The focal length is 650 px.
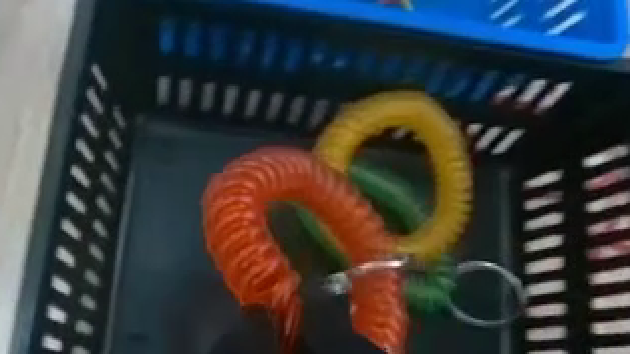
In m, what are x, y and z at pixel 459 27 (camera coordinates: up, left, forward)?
(0.038, -0.036, 0.175)

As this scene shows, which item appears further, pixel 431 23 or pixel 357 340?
pixel 431 23

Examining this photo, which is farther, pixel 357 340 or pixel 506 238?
pixel 506 238

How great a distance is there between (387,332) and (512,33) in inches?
3.65

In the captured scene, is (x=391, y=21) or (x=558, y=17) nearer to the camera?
(x=391, y=21)

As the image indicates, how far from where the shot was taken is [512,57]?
7.13 inches

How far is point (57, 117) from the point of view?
0.475 ft

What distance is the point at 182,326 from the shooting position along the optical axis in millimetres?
187

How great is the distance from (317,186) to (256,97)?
0.073m

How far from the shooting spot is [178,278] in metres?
0.192

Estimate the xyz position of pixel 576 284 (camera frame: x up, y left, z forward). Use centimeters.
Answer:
(-3.1, -7.3, 19.3)

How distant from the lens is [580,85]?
191 mm

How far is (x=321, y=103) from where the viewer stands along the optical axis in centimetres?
20.0

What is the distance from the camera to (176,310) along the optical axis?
0.188 metres

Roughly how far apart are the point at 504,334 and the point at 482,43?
0.092 meters

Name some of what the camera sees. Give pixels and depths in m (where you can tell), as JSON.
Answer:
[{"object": "metal ring", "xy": [488, 288]}, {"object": "orange coil", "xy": [288, 244]}, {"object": "black basket", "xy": [83, 196], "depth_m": 0.157}, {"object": "yellow coil", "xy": [405, 163], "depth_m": 0.216}]

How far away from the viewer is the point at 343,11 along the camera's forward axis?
0.168 meters

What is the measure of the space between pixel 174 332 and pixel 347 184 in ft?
0.267
